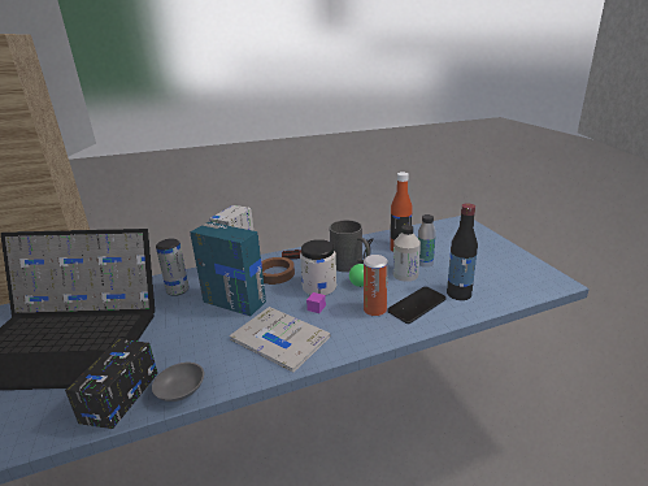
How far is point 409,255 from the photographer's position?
1.02 m

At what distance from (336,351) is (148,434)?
349 millimetres

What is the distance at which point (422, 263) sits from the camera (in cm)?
110.6

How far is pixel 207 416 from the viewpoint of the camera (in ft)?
2.47

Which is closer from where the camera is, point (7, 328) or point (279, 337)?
point (279, 337)

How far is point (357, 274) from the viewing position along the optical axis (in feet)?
3.31

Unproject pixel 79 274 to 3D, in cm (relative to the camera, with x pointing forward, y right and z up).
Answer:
(96.7, -53.5, -6.9)

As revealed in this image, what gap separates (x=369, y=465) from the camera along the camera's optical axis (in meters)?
1.31

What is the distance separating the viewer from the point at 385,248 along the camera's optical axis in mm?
1213

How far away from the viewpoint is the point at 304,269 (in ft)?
3.25

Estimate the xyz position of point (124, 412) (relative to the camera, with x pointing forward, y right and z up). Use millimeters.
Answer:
(738, -330, -282)

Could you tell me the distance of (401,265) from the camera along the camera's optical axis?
3.395ft

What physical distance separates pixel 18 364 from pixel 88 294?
0.585 ft

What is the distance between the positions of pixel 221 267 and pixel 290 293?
188mm

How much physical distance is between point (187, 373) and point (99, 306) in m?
0.32

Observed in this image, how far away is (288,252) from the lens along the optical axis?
1171mm

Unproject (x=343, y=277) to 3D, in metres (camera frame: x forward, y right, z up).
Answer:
(1.085, 0.054, -0.091)

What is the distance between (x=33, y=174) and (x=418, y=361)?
1721 mm

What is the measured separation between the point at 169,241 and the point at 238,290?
223 millimetres
